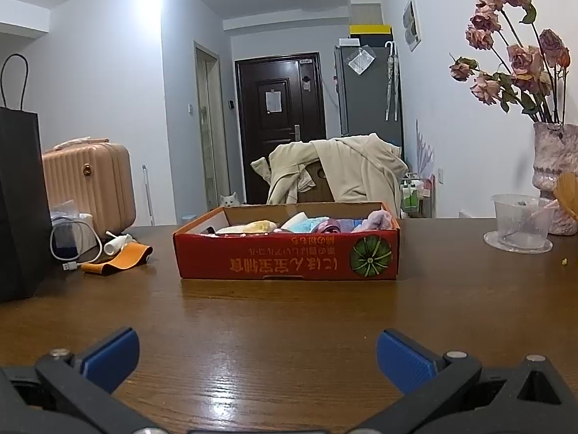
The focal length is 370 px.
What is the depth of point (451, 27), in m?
1.292
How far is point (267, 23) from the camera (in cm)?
425.2
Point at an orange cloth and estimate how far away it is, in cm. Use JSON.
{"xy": [134, 254], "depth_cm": 65.1}
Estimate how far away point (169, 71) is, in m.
2.897
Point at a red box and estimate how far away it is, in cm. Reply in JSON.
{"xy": [311, 257], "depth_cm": 49.5}
